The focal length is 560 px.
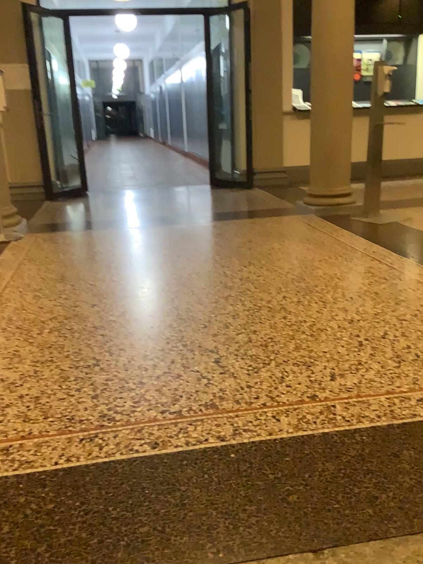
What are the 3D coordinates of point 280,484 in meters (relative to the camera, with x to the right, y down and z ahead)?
(0.18, 0.54, 1.49)

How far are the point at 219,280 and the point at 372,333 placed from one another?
114cm

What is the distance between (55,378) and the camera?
217cm

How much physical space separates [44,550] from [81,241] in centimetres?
350

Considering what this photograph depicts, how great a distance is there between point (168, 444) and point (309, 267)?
2107 mm

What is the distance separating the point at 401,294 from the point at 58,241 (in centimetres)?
284

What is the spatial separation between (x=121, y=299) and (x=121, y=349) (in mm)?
724

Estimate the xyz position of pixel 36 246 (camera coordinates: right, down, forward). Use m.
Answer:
(-1.40, -0.28, 4.50)

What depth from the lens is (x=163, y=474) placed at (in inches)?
61.2

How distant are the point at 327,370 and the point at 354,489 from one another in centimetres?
72

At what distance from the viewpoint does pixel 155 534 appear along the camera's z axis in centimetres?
133

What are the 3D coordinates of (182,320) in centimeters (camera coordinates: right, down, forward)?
(-14, 19, 275)

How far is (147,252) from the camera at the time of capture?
4.16m

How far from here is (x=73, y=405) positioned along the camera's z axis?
1.96 meters

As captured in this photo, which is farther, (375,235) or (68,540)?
(375,235)

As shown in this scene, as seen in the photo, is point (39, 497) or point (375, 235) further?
point (375, 235)

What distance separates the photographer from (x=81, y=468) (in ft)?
5.24

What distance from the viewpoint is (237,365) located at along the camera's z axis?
7.30ft

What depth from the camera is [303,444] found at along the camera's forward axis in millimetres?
1672

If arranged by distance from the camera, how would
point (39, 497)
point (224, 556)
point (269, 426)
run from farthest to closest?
point (269, 426) > point (39, 497) > point (224, 556)

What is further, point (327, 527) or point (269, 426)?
point (269, 426)

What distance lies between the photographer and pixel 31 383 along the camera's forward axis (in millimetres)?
2137

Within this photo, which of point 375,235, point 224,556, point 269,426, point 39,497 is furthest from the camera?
point 375,235
